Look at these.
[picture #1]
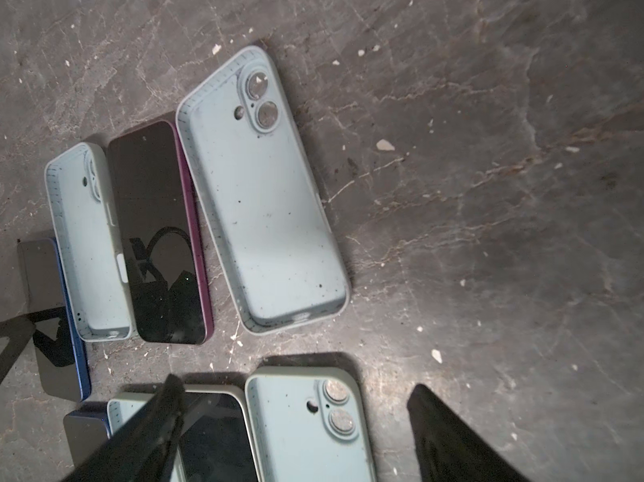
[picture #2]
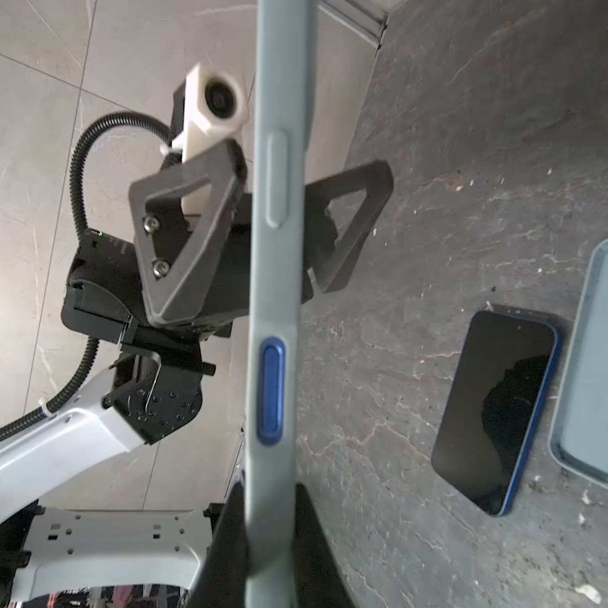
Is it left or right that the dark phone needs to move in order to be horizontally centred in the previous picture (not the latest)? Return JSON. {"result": "right"}
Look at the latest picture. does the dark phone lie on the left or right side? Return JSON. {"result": "right"}
